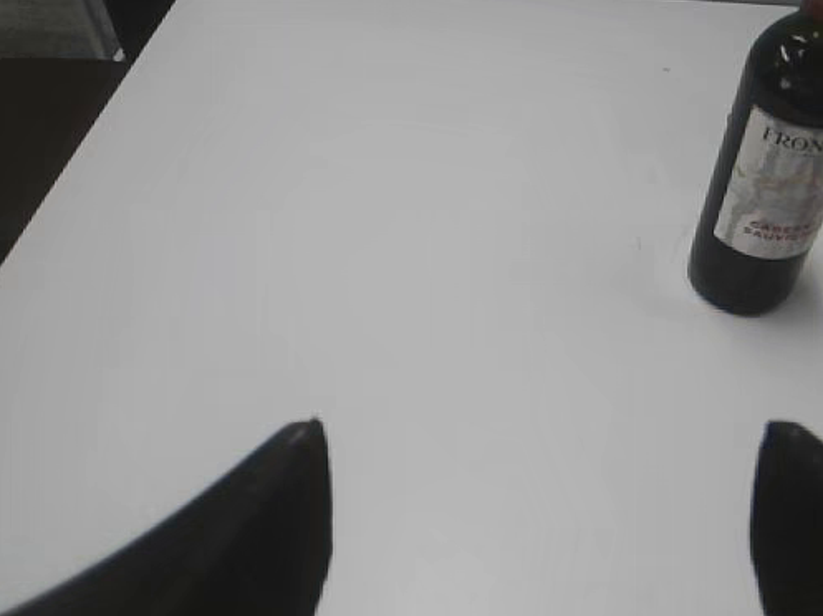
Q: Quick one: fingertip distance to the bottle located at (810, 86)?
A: 275 millimeters, roughly.
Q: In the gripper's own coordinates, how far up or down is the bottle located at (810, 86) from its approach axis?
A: The gripper should go 23 millimeters up.
